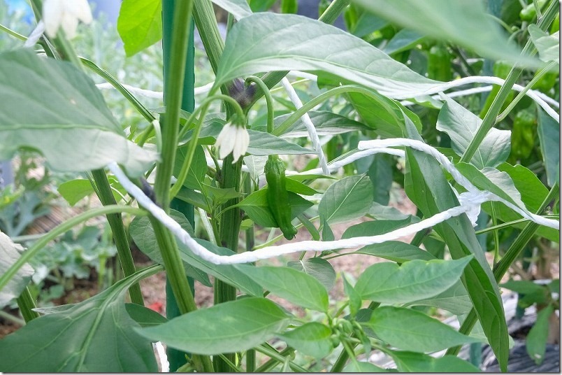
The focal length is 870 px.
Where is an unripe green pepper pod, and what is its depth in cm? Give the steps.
Position in the image: (279, 196)
Edge pixels: (270, 155), (287, 238)
Size in pixels = √((287 - 270)² + (238 - 155)²) = 85 px
Actual size ≈ 5.1 cm
Depth = focal length × actual size / size in pixels = 870 × 5.1 / 85 = 52.2 cm
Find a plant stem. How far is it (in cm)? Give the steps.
Position in the image: (118, 234)
Edge pixels: (97, 169), (140, 303)
Size in pixels = √((140 - 97)² + (303 - 169)²) = 141 px
Actual size ≈ 8.8 cm
Depth = focal length × actual size / size in pixels = 870 × 8.8 / 141 = 54.3 cm
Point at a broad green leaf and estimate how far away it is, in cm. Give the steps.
Position in the image: (458, 243)
Edge pixels: (408, 126), (505, 369)
Size in pixels = √((505 - 408)² + (369 - 126)²) = 262 px
Actual size ≈ 15.0 cm
Depth = focal length × actual size / size in pixels = 870 × 15.0 / 262 = 49.8 cm
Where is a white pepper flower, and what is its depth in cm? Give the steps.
Position in the image: (233, 140)
Edge pixels: (224, 158), (240, 124)
Size in pixels = √((240 - 224)² + (158 - 124)²) = 38 px
Actual size ≈ 1.9 cm
Depth = focal length × actual size / size in pixels = 870 × 1.9 / 38 = 43.5 cm
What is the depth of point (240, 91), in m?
0.520
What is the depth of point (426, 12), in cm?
27.4
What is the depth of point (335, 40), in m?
0.439
